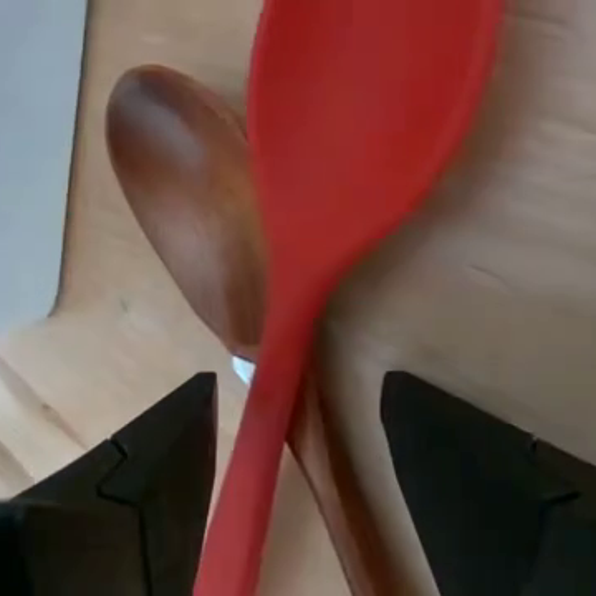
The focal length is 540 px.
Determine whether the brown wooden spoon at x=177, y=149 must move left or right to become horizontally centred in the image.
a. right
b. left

a. right

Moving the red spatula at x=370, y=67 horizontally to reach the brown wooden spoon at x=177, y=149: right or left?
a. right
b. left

b. left

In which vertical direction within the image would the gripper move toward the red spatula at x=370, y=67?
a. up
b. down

a. up

